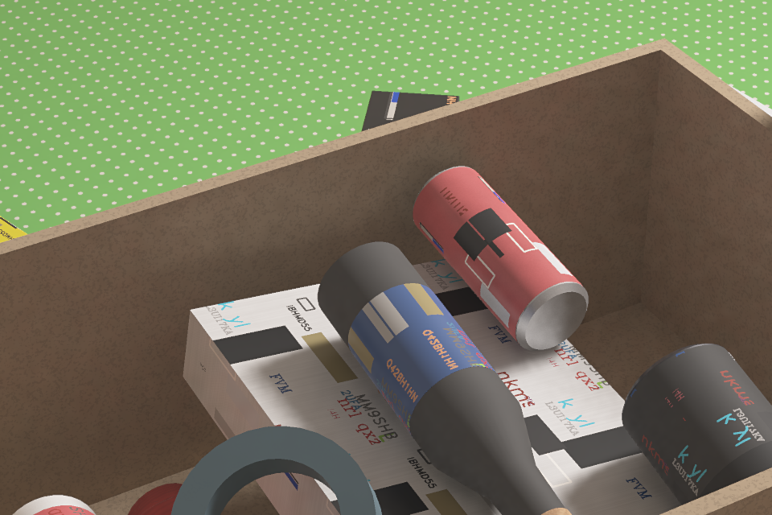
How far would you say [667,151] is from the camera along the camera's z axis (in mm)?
1425

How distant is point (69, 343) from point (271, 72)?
2.402m

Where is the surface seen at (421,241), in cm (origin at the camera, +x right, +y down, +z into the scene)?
(2.4, -1.1, 137.3)

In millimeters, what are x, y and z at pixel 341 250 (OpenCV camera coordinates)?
(-29, -4, 1341)

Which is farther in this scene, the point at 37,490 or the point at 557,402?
the point at 37,490

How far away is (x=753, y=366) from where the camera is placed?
1.410 m

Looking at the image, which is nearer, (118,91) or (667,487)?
(667,487)

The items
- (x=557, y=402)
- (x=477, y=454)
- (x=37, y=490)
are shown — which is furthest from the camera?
(x=37, y=490)

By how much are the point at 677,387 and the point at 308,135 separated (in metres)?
2.368

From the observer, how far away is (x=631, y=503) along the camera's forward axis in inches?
45.63

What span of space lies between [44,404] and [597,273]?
1.400 ft

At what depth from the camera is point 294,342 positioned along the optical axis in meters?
1.240

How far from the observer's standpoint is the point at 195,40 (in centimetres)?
373.3

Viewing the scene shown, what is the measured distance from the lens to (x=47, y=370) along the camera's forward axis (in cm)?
126.9

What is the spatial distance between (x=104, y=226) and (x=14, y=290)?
66 millimetres

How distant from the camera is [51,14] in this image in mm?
3816

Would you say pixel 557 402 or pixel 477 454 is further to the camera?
pixel 557 402

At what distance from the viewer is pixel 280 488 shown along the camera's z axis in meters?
1.180

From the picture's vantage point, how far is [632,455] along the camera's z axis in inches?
47.07

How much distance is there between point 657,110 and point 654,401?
0.338 m

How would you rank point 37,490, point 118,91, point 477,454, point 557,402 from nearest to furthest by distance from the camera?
point 477,454 → point 557,402 → point 37,490 → point 118,91

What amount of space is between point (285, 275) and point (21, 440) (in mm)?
199

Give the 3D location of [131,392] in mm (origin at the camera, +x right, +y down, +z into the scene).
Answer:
(-164, 87, 1313)
